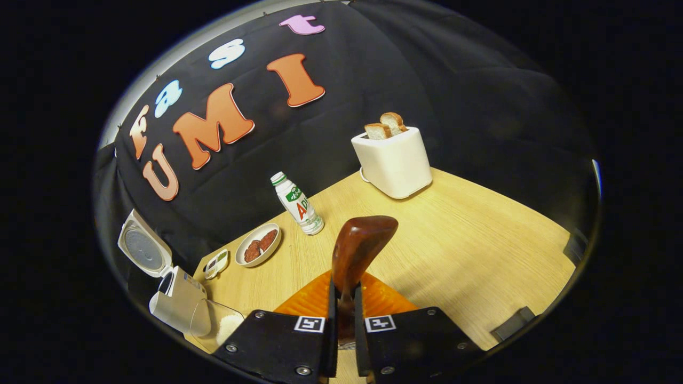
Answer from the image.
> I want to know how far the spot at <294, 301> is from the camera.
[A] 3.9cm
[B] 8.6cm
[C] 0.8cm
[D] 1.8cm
B
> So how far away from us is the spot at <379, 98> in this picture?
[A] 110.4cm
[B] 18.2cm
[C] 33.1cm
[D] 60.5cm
D
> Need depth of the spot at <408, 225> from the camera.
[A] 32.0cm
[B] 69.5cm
A
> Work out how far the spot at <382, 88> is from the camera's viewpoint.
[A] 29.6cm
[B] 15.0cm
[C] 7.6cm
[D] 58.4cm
D
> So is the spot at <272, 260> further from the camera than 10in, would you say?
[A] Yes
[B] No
A
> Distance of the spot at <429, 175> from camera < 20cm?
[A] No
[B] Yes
A
